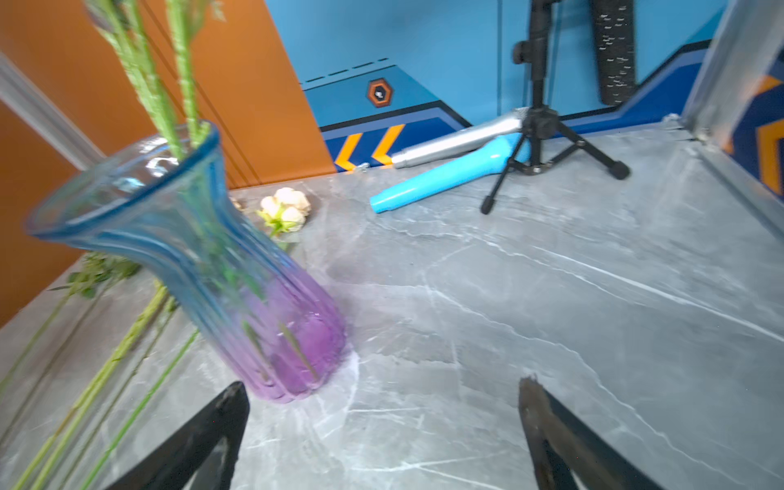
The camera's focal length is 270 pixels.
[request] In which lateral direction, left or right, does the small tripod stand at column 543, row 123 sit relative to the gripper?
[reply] right
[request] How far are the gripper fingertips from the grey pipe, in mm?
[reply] 435 mm
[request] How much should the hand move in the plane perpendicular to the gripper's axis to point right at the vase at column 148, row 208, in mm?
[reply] left 112 mm, then up 42 mm
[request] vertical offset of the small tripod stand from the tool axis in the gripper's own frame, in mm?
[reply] up 57 mm
